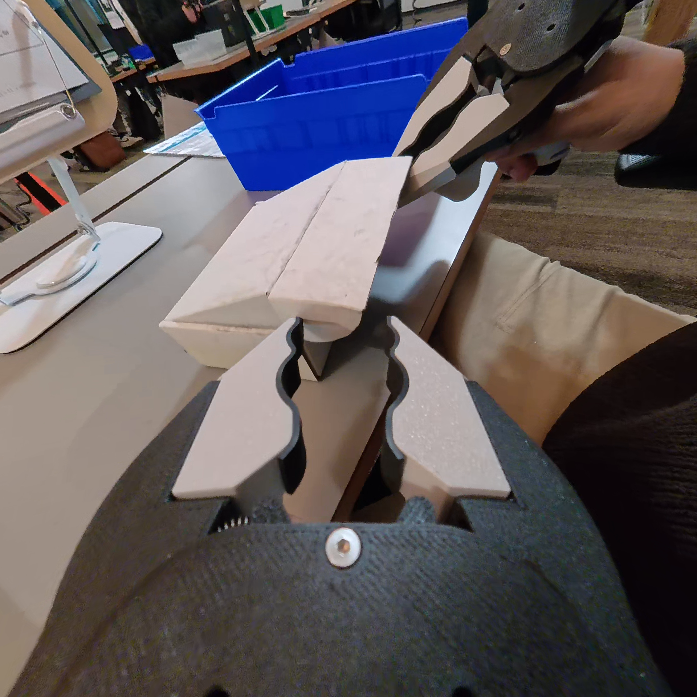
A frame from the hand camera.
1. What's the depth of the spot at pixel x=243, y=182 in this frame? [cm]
approx. 42.4 cm
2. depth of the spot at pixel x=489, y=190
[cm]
approx. 31.8 cm
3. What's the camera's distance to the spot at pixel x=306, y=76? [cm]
approx. 45.5 cm
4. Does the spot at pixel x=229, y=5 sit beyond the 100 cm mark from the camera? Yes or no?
yes
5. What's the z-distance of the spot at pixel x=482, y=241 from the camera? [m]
approx. 0.346 m
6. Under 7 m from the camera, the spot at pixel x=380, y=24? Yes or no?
yes
